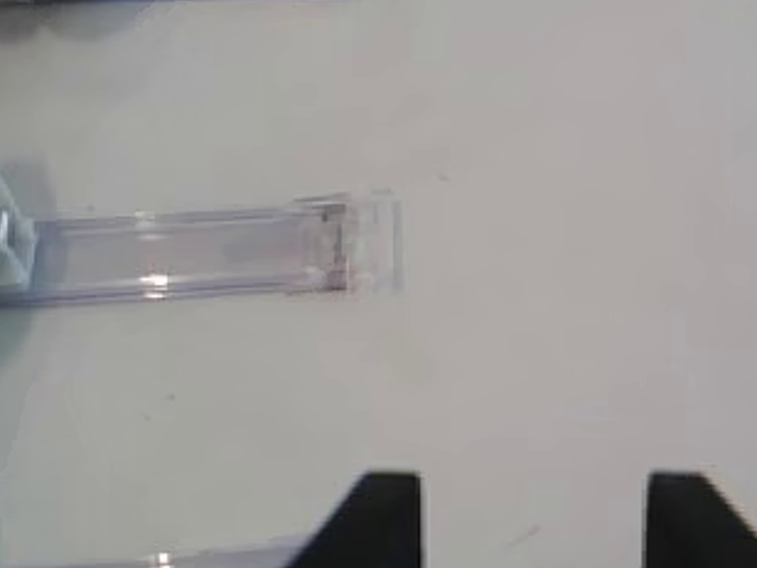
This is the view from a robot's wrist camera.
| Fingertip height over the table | 7.8in. |
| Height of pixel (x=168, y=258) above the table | 0.0in. |
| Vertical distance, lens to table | 12.3in. |
